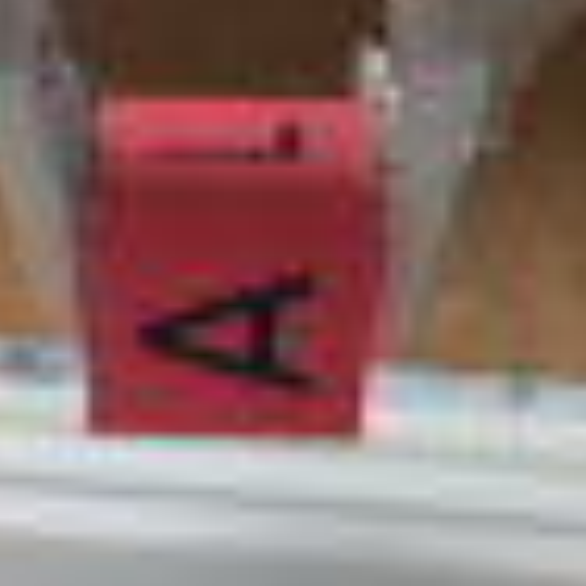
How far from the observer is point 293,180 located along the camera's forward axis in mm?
176

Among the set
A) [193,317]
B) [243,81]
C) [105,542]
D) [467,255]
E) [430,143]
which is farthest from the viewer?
[243,81]

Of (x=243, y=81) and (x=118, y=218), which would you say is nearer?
(x=118, y=218)

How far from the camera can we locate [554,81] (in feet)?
1.178

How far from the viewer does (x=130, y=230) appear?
174mm

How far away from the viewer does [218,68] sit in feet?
1.215

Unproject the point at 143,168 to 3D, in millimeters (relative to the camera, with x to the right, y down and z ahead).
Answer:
(-20, -17, 177)

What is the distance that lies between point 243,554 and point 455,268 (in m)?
0.081

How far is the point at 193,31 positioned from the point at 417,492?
0.628 feet

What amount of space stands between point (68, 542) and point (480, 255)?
0.357ft

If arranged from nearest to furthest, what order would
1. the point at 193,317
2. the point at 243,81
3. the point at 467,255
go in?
the point at 193,317, the point at 467,255, the point at 243,81

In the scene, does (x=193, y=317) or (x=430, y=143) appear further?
(x=193, y=317)

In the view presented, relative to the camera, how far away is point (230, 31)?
39.1 centimetres

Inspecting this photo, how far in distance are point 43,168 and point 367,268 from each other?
1.86 inches

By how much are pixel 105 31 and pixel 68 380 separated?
156 mm

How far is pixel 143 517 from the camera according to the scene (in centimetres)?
24.6

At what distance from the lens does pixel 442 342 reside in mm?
264

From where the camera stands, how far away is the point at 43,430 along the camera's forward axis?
0.841 feet

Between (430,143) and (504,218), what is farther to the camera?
(504,218)

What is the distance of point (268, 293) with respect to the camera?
0.182 metres

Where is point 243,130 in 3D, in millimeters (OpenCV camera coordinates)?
(-7, -23, 186)

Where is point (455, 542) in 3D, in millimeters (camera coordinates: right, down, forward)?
(30, 46, 244)
